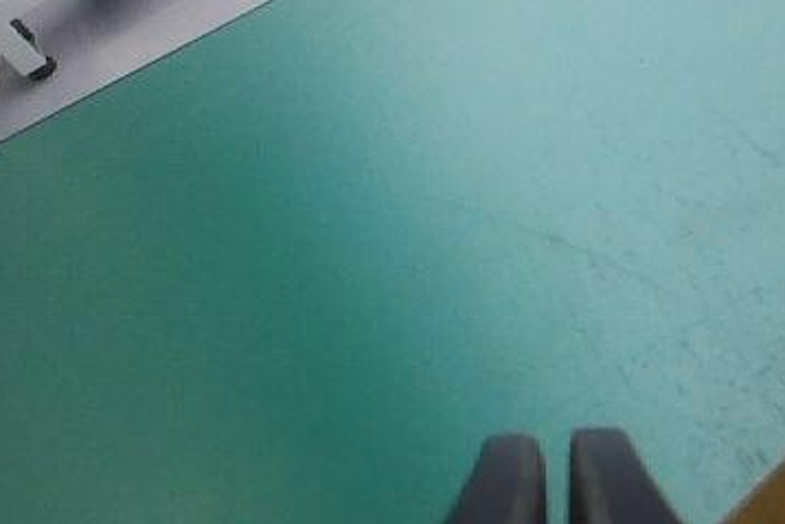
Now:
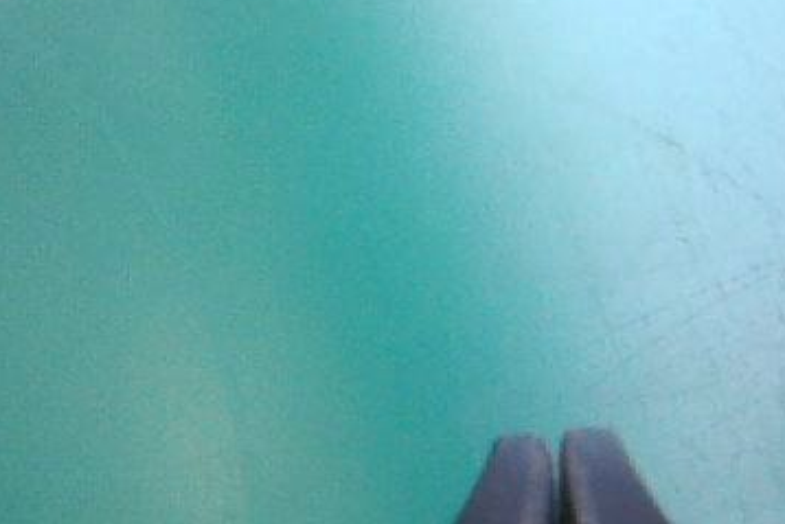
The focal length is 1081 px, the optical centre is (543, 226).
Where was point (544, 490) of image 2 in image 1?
on the gripper
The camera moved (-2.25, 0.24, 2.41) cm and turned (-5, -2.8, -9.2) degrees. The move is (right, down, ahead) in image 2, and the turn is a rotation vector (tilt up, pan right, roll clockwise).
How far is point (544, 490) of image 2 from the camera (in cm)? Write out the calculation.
Same point in image 1: it moves with the camera, so can't triangulate
Estimated depth: about 10.0 cm
